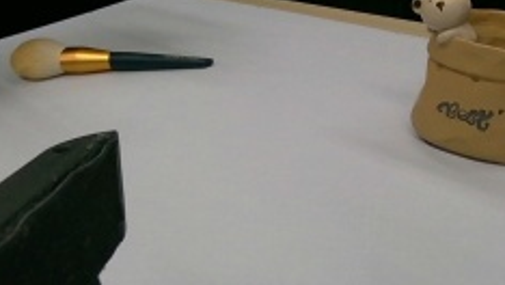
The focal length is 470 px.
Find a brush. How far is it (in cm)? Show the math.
Location: (44, 59)
Edges: (11, 59), (212, 59)
Size in pixels = 212 - 11 = 201 px
Real size: about 18.5 cm
Distance = focal length * real size / size in pixels = 470 * 18.5 / 201 = 43.3 cm
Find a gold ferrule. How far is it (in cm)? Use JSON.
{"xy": [78, 59], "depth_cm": 44.4}
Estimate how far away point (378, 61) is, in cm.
43.8
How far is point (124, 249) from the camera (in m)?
0.249
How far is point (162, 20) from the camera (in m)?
0.582
